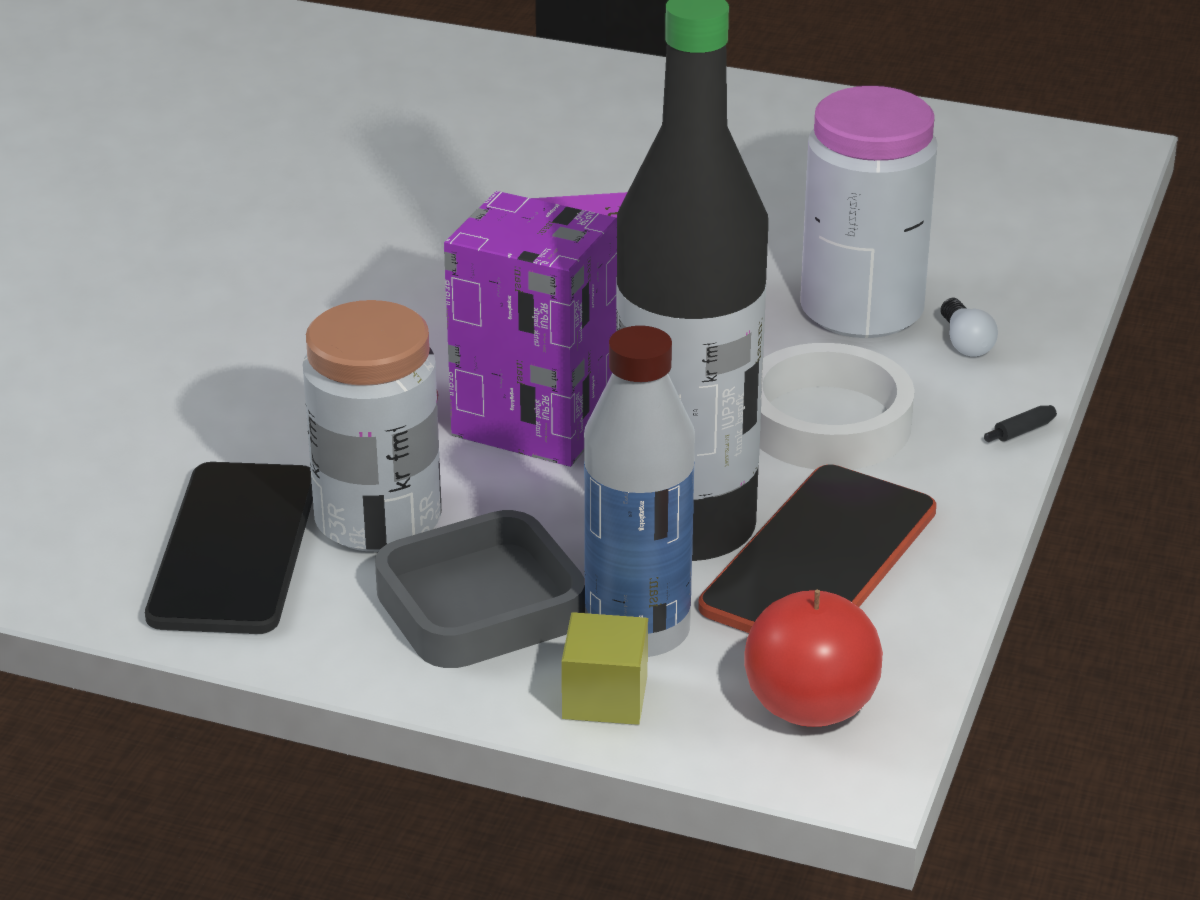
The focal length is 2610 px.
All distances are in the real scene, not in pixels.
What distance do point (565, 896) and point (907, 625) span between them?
949 mm

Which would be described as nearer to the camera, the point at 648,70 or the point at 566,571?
the point at 566,571

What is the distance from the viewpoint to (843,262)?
1.529 metres

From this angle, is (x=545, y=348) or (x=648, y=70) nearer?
(x=545, y=348)

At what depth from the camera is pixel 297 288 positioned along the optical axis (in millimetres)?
1609

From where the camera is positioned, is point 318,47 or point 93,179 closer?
point 93,179

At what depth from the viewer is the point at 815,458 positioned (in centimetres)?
144.3

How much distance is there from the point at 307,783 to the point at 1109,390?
1.045 metres

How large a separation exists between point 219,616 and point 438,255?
39.0 centimetres

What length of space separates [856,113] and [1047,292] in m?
0.187

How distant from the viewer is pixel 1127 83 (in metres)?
3.486

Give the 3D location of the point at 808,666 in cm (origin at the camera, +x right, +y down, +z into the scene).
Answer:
(9.8, 10.2, 122.9)

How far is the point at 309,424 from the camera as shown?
1356 millimetres

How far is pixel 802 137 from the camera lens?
1774 millimetres

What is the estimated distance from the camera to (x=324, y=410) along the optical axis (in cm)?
133.5

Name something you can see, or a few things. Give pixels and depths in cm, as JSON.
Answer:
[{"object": "bulb", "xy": [969, 328], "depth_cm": 152.6}, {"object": "jar", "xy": [372, 424], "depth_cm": 133.2}]

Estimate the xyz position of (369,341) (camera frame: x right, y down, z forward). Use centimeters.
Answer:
(-11.8, -5.5, 133.0)

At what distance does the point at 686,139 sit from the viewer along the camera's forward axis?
1.262 meters
